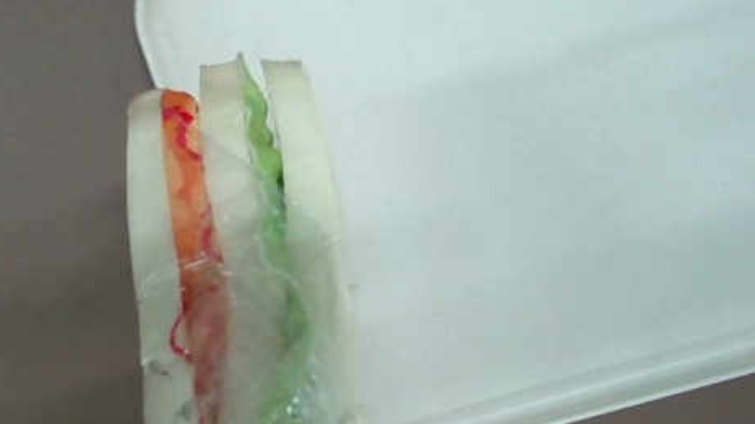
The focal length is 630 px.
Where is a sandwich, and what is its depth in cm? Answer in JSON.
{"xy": [234, 314], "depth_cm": 12.3}
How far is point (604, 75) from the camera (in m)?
0.285
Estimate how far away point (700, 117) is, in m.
0.290
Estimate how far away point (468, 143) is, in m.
0.292
